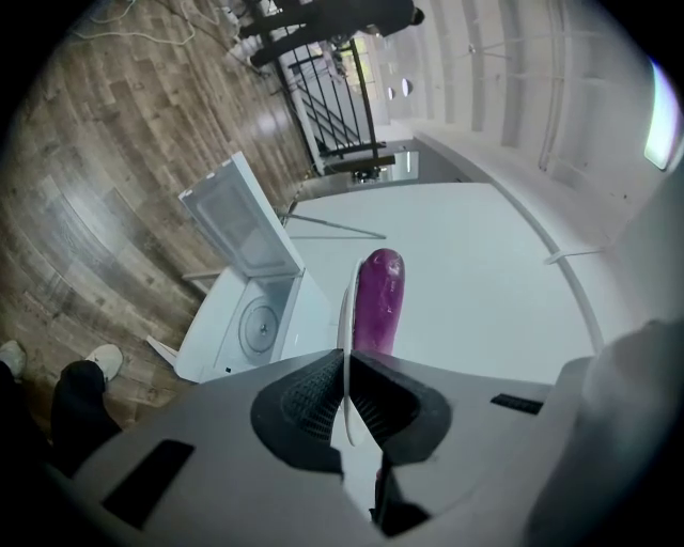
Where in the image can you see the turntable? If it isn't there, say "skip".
column 260, row 323
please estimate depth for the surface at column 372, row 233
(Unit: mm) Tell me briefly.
1019 mm from the camera.
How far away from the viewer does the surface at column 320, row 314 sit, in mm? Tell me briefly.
Approximately 635 mm.
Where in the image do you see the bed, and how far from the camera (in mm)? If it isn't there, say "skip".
skip
